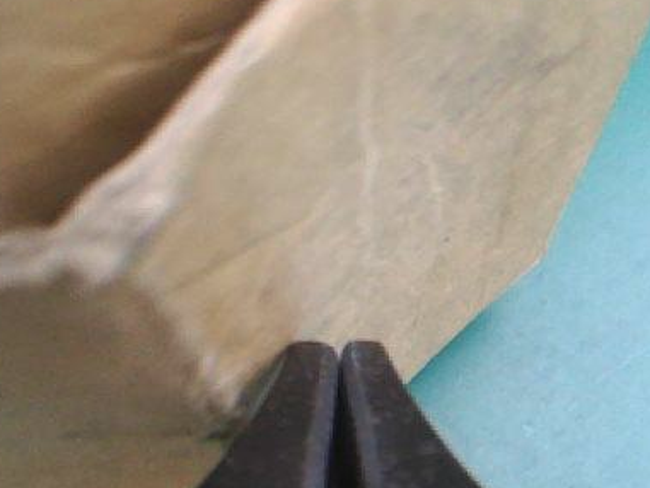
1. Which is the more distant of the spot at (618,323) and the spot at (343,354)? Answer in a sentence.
The spot at (618,323), it's more distant.
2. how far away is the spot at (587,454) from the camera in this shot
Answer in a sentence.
The depth is 259 millimeters.
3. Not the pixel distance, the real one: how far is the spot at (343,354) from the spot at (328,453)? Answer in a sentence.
The distance is about 23 millimeters.
